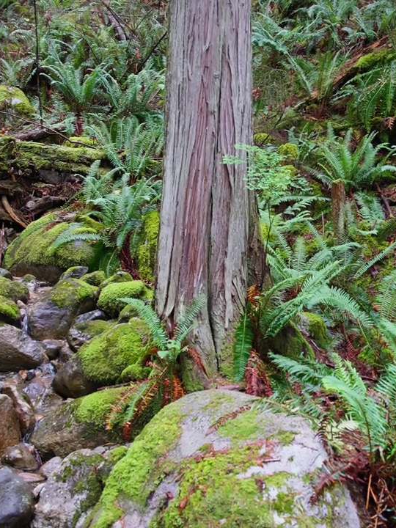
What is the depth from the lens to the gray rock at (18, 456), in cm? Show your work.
Edge pixels: (1, 457), (40, 457)
Real size parallel to the image plane ≈ 23.9 cm
Size in pixels = 40 - 1 = 39 px
Focal length ≈ 520 px
Depth = focal length * real size / size in pixels = 520 * 23.9 / 39 = 318.7 cm
